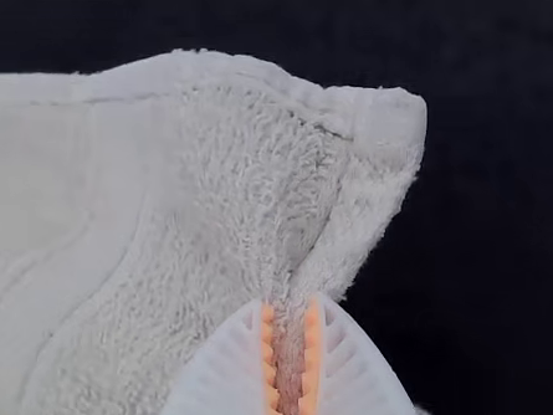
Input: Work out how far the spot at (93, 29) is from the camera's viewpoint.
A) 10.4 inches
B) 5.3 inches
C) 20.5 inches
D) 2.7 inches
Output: A
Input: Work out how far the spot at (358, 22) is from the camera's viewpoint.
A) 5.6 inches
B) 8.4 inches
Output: B
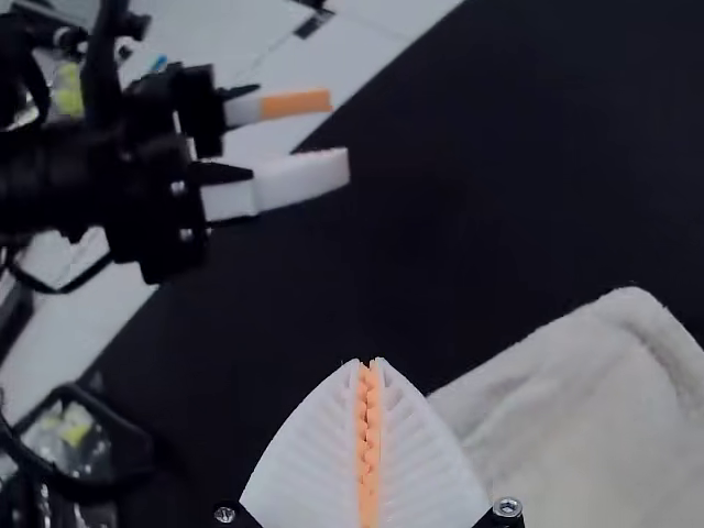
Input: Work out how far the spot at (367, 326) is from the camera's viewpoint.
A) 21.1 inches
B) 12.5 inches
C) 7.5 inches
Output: B
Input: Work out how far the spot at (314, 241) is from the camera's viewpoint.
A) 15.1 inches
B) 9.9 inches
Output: A
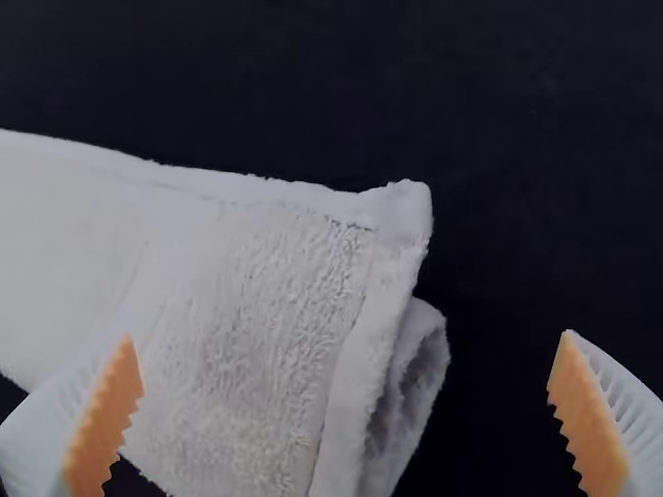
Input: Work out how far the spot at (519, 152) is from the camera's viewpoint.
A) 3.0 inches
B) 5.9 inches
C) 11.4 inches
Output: B
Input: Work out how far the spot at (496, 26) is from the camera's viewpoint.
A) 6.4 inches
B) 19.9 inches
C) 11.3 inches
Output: A
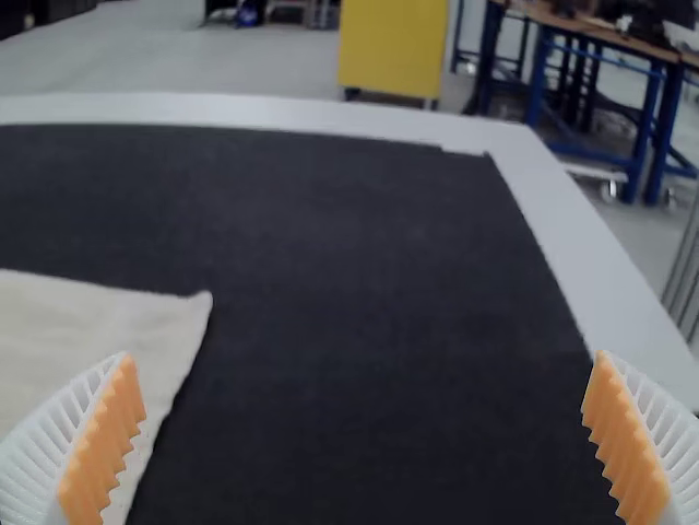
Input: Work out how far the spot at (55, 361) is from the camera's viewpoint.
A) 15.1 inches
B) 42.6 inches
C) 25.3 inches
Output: A
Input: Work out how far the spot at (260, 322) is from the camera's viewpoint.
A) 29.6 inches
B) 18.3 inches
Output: B
